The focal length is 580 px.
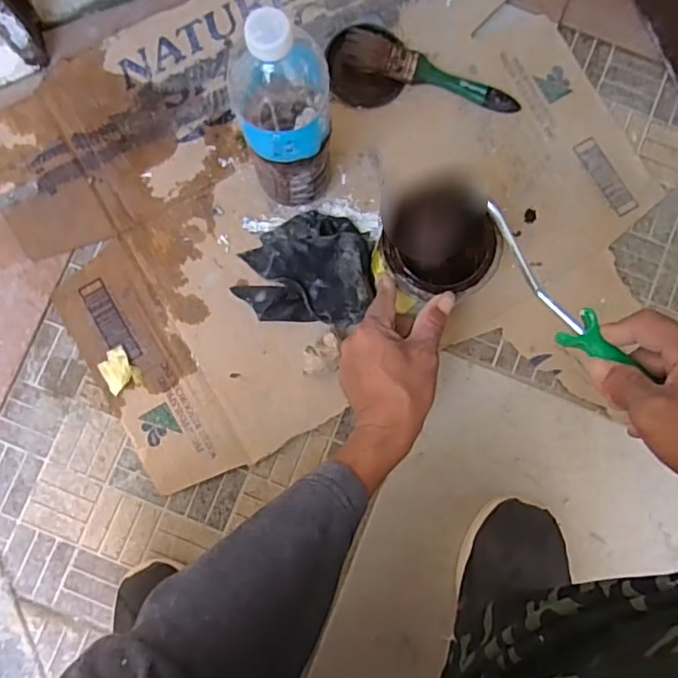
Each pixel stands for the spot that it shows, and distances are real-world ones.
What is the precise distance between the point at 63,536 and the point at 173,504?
0.385 feet

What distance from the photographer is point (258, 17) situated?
0.382 metres

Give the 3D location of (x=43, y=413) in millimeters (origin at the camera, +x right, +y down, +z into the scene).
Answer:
(-315, 79, 610)

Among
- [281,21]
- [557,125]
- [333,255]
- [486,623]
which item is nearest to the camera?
[281,21]

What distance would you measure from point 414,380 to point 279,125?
219 mm

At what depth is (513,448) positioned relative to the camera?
2.016 feet

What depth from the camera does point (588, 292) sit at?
24.49 inches

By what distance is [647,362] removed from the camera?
396 millimetres

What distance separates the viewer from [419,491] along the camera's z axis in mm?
607

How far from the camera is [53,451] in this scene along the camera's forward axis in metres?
0.606

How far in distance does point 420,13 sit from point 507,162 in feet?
0.664

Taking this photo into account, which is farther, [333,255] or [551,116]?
[551,116]

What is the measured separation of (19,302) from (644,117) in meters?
0.730

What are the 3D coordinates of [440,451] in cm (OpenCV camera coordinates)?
(10.7, 11.9, 60.9)

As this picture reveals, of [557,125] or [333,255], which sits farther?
[557,125]

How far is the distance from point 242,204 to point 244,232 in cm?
3.1

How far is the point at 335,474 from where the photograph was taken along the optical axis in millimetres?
407

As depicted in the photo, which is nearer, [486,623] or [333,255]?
[486,623]

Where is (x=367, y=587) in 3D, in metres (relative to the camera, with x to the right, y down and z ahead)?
(0.030, 0.260, 0.598)

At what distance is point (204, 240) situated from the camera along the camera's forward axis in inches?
24.59

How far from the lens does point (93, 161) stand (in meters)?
0.637

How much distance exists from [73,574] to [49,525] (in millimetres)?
57

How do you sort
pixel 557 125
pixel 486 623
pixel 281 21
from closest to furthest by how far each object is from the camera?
pixel 281 21 < pixel 486 623 < pixel 557 125
